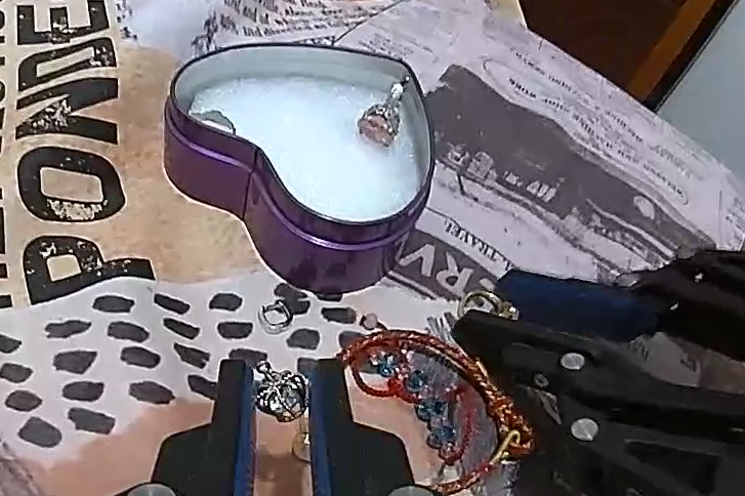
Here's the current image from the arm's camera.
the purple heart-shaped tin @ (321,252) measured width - 3.7in
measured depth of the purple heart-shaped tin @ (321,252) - 7.7in
